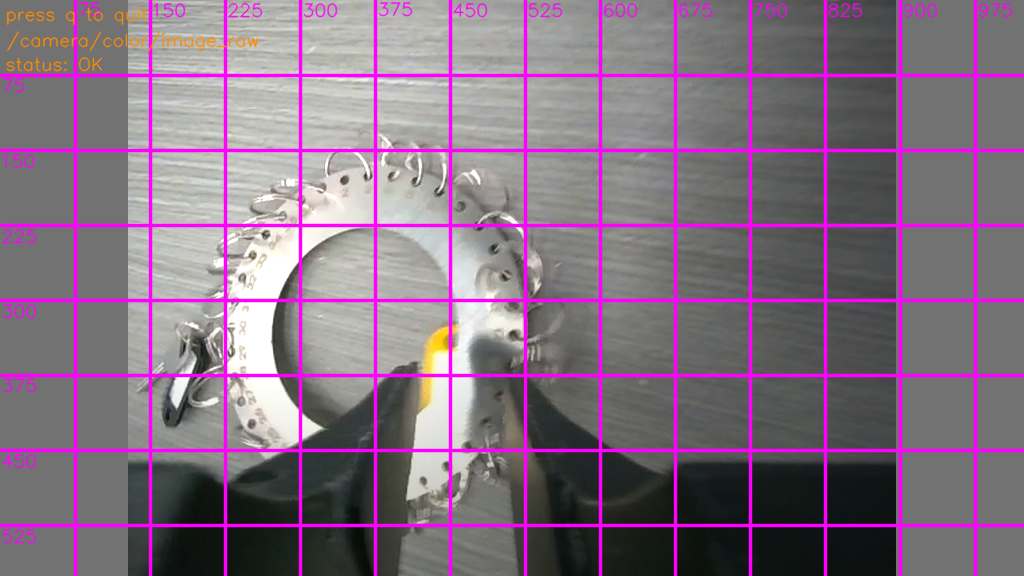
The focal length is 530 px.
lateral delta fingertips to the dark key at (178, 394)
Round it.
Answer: Roughly 14cm to the left for the dark key at (178, 394).
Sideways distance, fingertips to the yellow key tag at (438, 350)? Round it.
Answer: Just about 1cm to the left.
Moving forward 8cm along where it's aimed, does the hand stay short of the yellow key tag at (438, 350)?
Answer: No.
